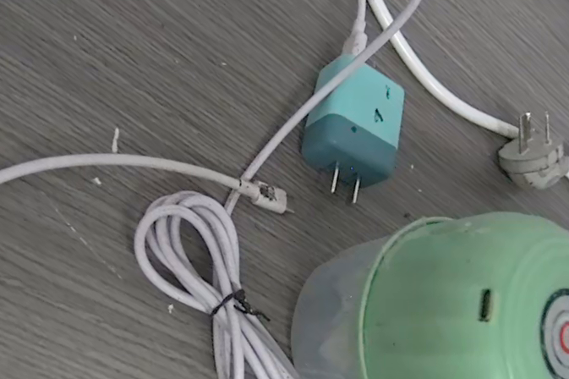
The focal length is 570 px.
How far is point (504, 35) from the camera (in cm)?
36.3
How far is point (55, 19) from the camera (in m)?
0.220
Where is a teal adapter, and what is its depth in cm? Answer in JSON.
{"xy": [354, 124], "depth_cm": 25.5}
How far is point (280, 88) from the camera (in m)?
0.270
